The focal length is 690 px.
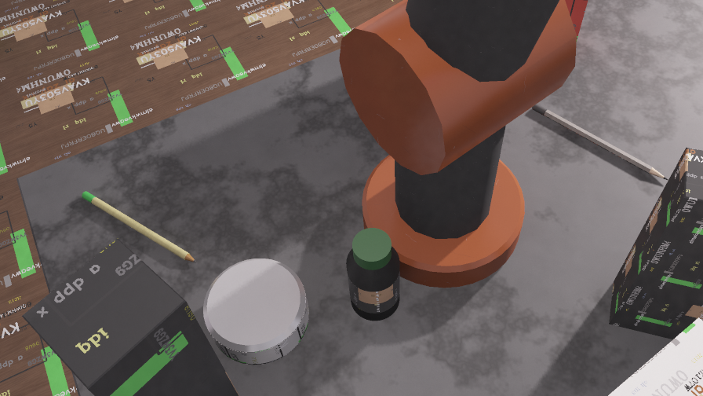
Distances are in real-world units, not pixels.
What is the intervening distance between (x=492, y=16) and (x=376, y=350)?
0.31m

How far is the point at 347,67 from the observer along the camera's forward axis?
0.48 metres

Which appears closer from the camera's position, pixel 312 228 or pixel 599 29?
pixel 312 228

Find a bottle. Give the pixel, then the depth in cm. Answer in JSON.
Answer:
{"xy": [373, 275], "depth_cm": 52.7}

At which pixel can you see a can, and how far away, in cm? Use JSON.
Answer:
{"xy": [256, 311], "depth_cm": 55.6}

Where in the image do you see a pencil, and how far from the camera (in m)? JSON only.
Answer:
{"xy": [597, 141], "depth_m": 0.673}

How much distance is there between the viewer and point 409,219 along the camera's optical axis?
58.5cm

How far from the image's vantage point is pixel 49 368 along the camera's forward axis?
4.872ft

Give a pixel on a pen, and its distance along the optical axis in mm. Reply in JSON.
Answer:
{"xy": [138, 226], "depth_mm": 644}

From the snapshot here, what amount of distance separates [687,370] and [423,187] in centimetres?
24.9

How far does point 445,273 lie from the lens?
0.57m

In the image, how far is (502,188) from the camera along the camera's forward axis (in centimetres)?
61.2

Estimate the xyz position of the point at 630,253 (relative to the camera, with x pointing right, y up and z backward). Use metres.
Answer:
(0.222, -0.044, -0.545)

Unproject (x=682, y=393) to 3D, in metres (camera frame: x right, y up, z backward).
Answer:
(0.155, -0.091, -0.321)

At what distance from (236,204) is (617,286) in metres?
0.35

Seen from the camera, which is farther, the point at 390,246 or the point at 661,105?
the point at 661,105

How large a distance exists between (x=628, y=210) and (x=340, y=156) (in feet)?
0.91

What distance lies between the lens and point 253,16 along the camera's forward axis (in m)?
2.11

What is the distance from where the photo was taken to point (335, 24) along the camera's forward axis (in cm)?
206.9

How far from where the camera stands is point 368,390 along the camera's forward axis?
1.802ft

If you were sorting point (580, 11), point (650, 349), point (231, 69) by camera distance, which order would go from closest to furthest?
point (650, 349)
point (580, 11)
point (231, 69)
